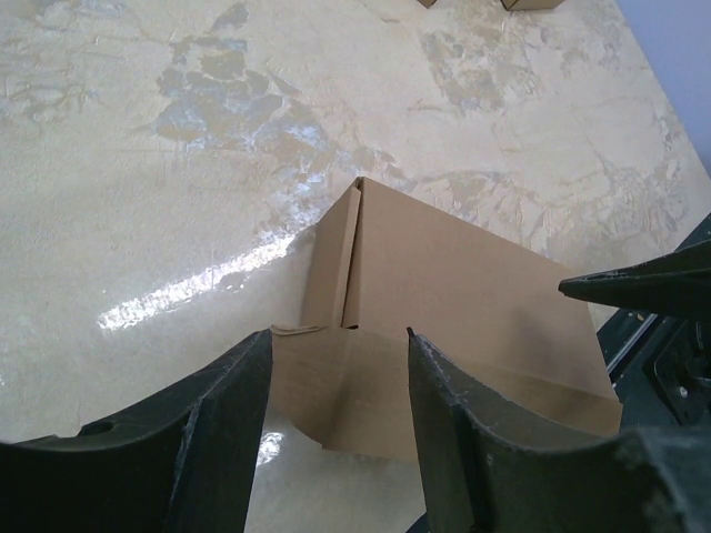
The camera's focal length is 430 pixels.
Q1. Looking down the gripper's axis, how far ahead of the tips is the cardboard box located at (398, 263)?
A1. 0.06 m

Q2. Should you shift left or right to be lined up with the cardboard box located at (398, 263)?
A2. right

